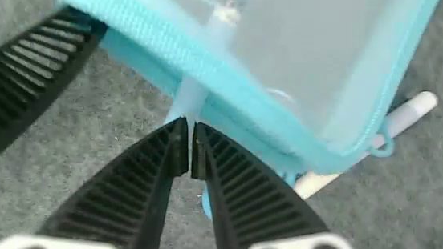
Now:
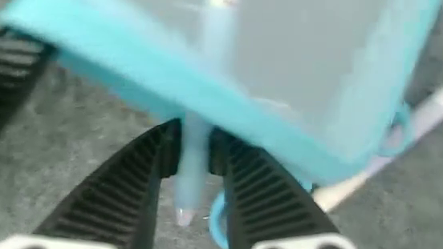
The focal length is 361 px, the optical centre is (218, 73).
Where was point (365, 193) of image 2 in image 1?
[342, 183]
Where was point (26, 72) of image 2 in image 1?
[72, 51]
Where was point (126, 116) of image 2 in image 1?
[134, 99]
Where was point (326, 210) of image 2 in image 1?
[306, 195]
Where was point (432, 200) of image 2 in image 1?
[400, 194]
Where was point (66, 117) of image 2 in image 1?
[79, 95]
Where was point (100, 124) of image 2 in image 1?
[110, 104]
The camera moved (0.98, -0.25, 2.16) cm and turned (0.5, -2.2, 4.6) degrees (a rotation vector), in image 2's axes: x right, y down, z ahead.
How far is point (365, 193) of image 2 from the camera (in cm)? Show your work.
In image 1: (342, 183)
Lens distortion: small
With the camera's turn undone = (342, 183) rotated by (-0.5, 2.2, -4.6) degrees = (367, 177)
Disparity in y = 177 - 193 = -16 px
Pixels from centre = 177 - 73 = 104 px
Depth = (focal length * move down - pixels from centre * move ahead) / disparity = (361 * (-0.25) - 104 * 2.16) / (-16) = (-90.25 - 224.64) / (-16) = -314.89 / (-16) = 19.7 cm
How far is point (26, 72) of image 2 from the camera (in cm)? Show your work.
In image 1: (72, 51)
Lens distortion: small
With the camera's turn undone = (72, 51) rotated by (-0.5, 2.2, -4.6) degrees = (87, 66)
Disparity in x = 87 - 26 = 61 px
Pixels from centre = 87 - 218 = -131 px
Depth = (focal length * move right - pixels from centre * move ahead) / disparity = (361 * 0.98 - (-131) * 2.16) / 61 = (353.78 - (-282.96)) / 61 = 636.74 / 61 = 10.4 cm
